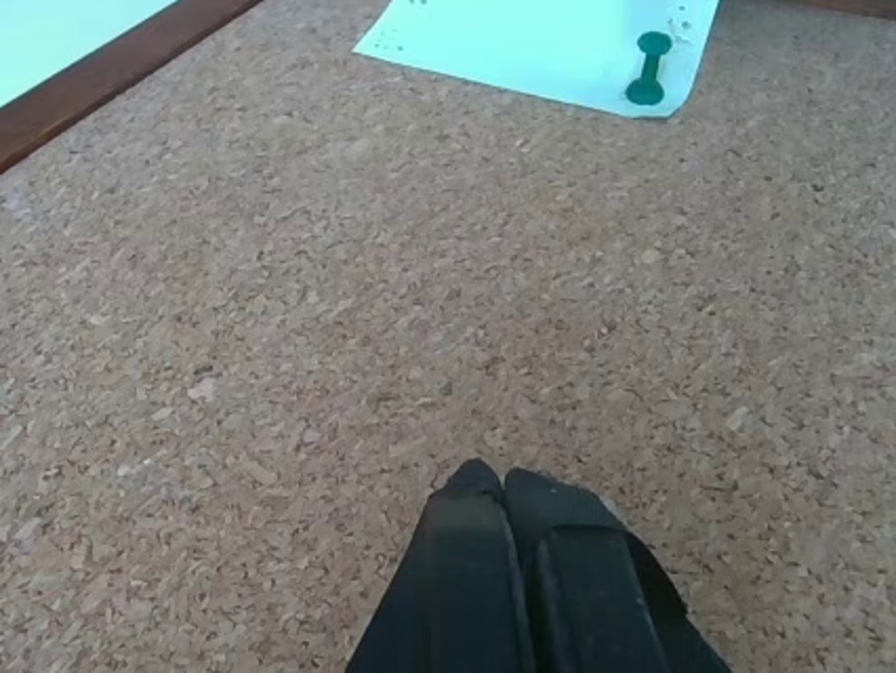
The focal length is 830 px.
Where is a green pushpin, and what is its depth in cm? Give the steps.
Location: (650, 72)
Opposite edges: (643, 103), (654, 33)
Apparent size = √((654 - 643)² + (103 - 33)²) = 71 px
Real size ≈ 1.4 cm
Distance = focal length · real size / apparent size = 830 · 1.4 / 71 = 16.4 cm
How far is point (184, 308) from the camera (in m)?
0.136
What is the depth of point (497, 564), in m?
0.077
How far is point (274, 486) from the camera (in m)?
0.111
